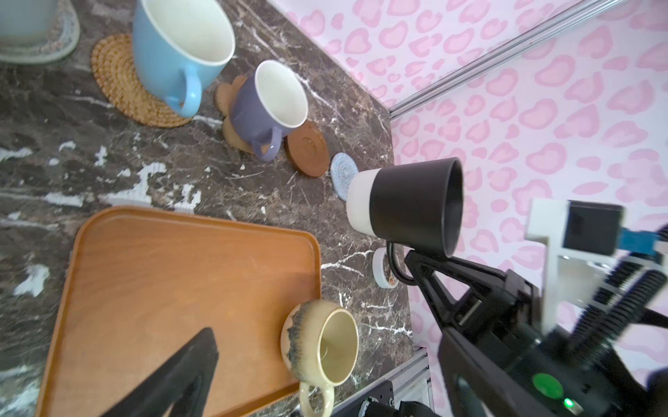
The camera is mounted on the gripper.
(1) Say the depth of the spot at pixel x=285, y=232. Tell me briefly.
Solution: Its depth is about 38.4 centimeters.
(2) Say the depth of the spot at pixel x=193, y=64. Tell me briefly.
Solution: Its depth is about 22.1 centimeters.
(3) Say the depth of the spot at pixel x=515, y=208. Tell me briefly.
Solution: Its depth is about 59.2 centimeters.
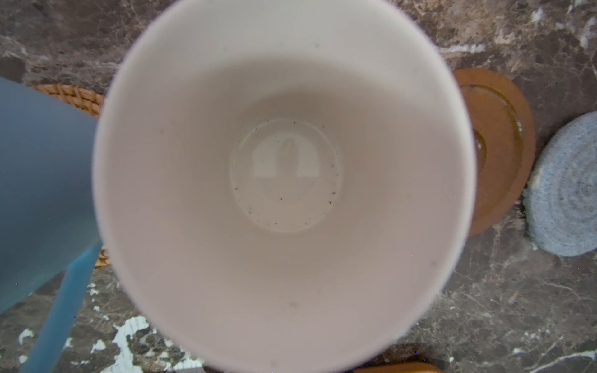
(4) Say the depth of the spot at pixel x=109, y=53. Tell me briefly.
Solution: Its depth is about 12.2 centimeters.
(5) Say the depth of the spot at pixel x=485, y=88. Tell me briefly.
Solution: Its depth is about 13.7 centimeters.
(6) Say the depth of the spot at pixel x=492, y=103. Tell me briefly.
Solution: Its depth is about 14.0 centimeters.
